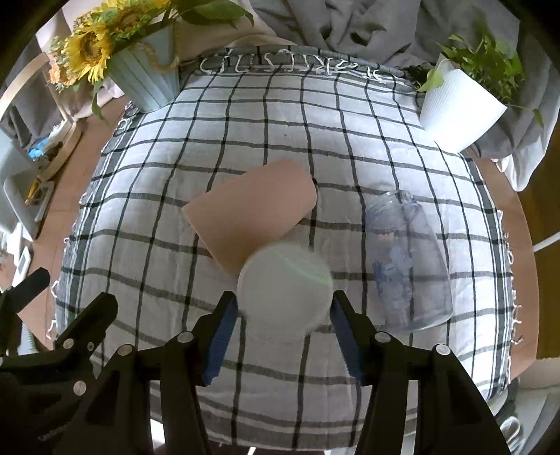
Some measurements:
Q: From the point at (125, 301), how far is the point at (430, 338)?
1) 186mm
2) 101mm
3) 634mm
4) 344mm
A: 4) 344mm
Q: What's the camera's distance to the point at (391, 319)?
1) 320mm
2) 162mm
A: 2) 162mm
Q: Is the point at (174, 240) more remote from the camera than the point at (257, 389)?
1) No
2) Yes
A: 2) Yes
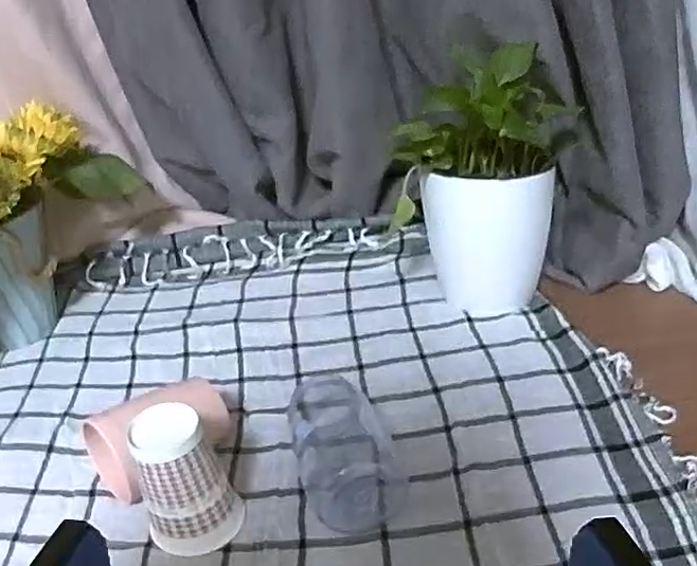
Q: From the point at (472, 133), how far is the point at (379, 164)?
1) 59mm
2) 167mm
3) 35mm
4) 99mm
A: 2) 167mm
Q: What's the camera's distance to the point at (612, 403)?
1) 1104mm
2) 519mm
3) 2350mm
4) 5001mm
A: 2) 519mm
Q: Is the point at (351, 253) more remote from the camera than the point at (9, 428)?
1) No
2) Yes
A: 2) Yes
